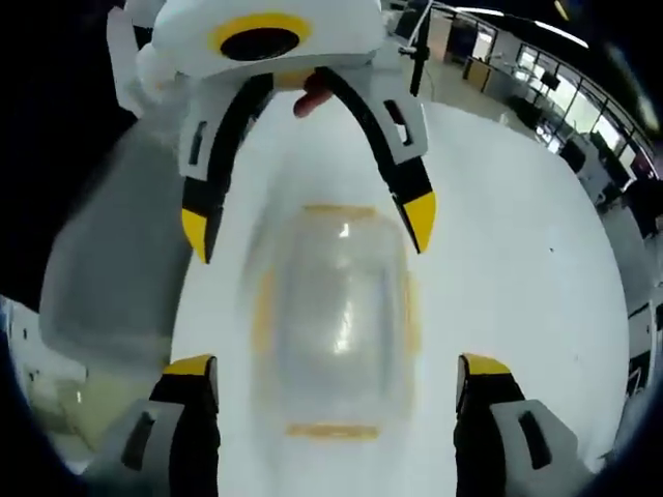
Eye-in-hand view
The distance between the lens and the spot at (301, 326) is 21 centimetres.
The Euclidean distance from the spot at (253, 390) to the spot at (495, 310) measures 30 centimetres.
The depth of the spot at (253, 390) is 18 centimetres.
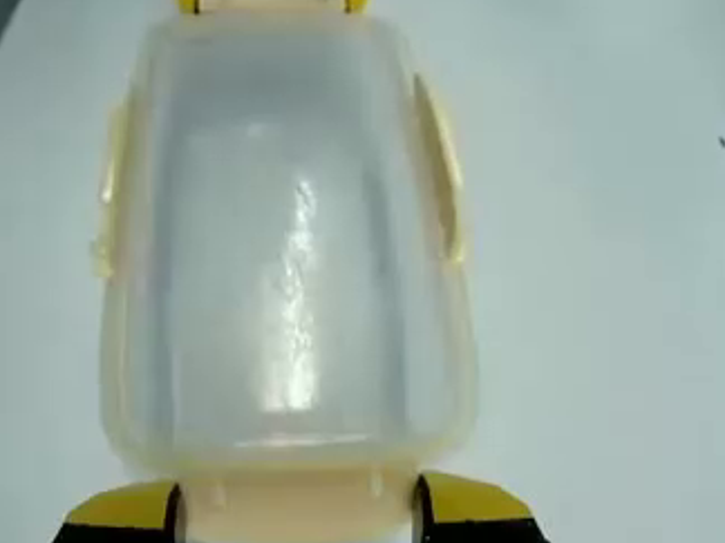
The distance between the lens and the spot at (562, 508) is 20 centimetres.
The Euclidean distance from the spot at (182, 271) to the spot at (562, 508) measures 21 centimetres.
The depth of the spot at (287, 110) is 23 centimetres.
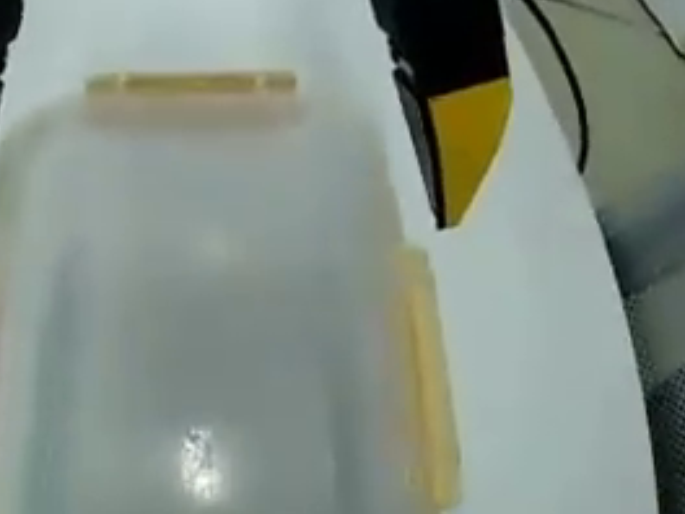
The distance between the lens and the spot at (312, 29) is 28 centimetres.
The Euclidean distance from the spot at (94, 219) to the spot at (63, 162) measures 4 centimetres.
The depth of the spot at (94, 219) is 20 centimetres.
